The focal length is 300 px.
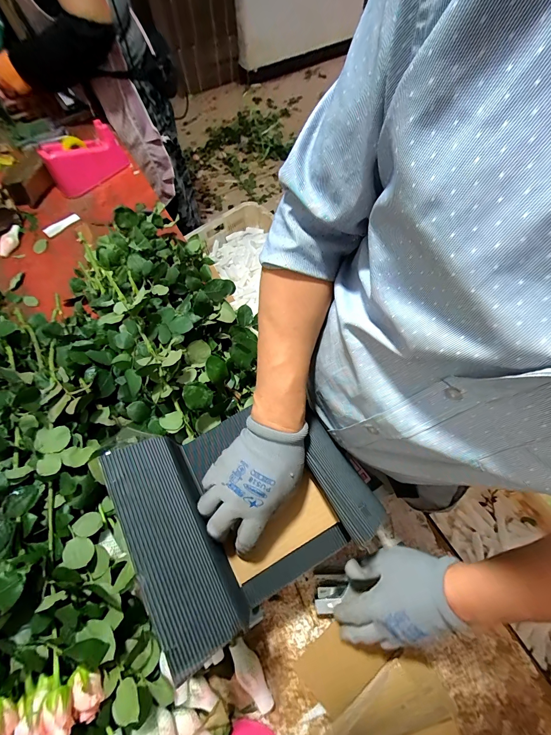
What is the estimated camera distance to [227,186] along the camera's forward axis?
7.478 feet

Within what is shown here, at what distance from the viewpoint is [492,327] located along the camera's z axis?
0.525 ft

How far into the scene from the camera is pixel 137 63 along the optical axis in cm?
103.7

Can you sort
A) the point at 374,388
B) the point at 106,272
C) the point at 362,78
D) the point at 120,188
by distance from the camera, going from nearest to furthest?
the point at 362,78, the point at 374,388, the point at 106,272, the point at 120,188

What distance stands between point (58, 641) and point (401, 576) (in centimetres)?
39.2

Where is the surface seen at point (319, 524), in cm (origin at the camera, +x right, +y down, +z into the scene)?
(5.4, 19.1, 36.8)

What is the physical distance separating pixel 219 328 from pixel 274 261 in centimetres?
24.0

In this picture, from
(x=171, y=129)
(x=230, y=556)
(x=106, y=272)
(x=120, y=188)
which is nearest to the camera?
(x=230, y=556)

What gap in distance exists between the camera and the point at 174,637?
0.259m

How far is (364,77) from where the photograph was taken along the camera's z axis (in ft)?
0.649

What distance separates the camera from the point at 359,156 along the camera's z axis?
0.220m

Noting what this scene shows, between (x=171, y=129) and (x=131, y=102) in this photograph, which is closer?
(x=131, y=102)

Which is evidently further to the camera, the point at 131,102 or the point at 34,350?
the point at 131,102

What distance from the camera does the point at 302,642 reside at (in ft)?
1.380

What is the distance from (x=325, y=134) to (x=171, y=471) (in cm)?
36.7

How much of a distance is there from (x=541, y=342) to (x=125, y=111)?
1.367 meters

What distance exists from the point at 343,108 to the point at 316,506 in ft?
1.287

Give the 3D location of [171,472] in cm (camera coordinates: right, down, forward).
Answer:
(-12.2, 12.2, 35.4)

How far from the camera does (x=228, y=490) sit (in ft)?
1.066

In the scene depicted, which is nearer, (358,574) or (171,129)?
(358,574)

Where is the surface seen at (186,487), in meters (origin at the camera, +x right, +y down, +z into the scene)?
(-0.104, 0.140, 0.353)

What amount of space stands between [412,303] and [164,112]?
4.579 feet

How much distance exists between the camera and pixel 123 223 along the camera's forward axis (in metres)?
0.602
